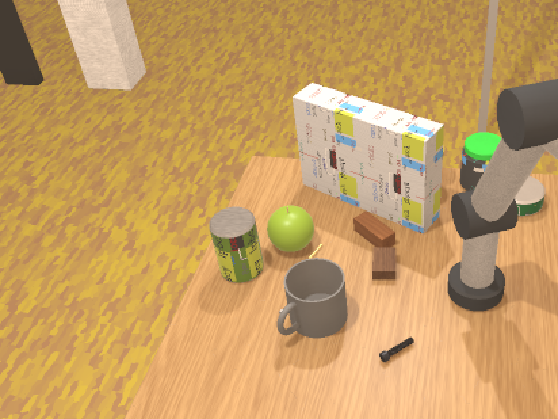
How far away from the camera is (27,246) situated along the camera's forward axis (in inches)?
106.42

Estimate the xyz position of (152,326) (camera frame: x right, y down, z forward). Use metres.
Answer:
(-0.429, 0.397, 2.294)

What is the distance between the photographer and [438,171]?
3.606ft

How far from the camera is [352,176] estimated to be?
1.18 m

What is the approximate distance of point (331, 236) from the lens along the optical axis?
3.842 feet

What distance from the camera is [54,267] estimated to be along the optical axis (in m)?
2.58

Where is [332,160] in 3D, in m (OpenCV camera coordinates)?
(0.097, -0.088, 1.196)

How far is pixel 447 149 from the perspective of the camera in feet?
9.38

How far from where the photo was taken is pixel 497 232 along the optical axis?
3.037 ft

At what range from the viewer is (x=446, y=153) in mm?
2837

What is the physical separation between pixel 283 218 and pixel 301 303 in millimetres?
196

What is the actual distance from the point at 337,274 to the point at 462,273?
0.19 metres

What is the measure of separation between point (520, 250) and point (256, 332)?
0.46 m

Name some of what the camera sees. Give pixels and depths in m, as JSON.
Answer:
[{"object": "block", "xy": [374, 231], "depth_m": 1.122}, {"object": "box", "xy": [370, 155], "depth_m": 1.121}, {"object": "can", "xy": [236, 244], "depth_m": 1.052}]

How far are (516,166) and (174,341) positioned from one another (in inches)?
22.77
